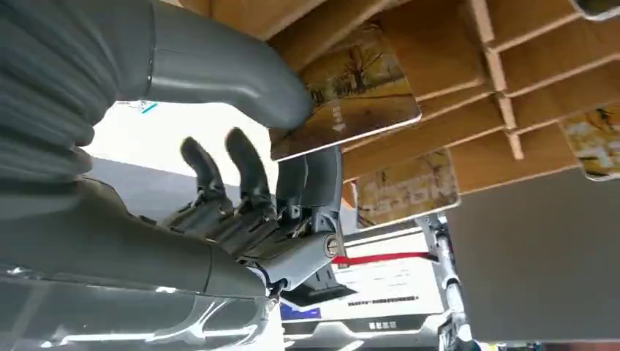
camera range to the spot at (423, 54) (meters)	0.137
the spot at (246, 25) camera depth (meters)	0.124
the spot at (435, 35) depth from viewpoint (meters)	0.135
